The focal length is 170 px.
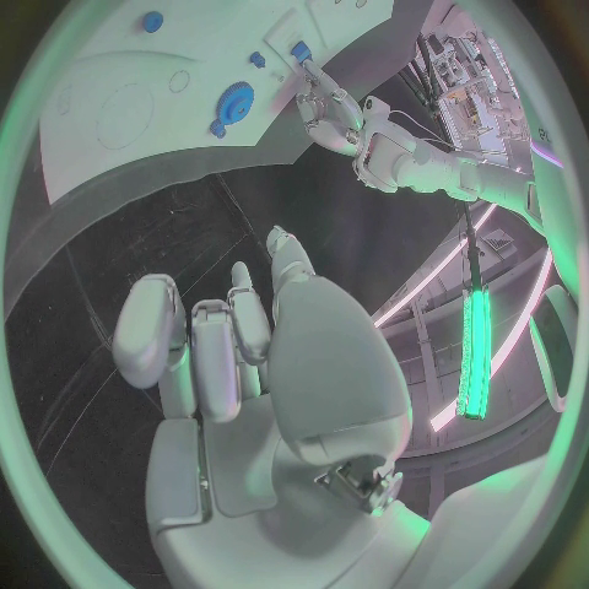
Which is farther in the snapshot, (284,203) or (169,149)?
(284,203)

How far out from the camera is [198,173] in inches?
10.43

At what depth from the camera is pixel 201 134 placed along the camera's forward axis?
19.0 cm

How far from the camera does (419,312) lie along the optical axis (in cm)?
197.8

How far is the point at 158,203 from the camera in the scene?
56.5 centimetres

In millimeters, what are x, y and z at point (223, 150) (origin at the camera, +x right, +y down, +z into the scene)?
(-130, -228, 269)

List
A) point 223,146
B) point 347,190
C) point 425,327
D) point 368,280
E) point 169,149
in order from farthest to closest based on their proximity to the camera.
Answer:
point 425,327, point 368,280, point 347,190, point 223,146, point 169,149

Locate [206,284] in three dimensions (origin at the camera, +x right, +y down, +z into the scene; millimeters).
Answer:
(-391, -36, 730)

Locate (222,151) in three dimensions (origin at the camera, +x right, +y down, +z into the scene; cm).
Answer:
(-13.3, -22.7, 26.9)

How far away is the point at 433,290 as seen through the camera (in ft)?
7.706

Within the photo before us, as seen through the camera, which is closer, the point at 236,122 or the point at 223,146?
the point at 236,122

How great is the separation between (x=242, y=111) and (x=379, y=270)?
37.31 inches

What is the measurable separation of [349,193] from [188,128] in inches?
28.98

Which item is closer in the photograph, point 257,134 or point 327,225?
point 257,134

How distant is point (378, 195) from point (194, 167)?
30.96 inches

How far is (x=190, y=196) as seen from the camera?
682 millimetres

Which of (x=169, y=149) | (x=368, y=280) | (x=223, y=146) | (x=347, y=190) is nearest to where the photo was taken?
(x=169, y=149)

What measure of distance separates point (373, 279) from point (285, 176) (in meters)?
0.695

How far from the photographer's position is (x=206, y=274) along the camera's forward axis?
0.732 metres

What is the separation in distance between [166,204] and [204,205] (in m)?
0.195

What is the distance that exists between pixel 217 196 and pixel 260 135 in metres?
0.591

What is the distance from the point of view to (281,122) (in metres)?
0.321

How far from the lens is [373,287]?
96.9 cm
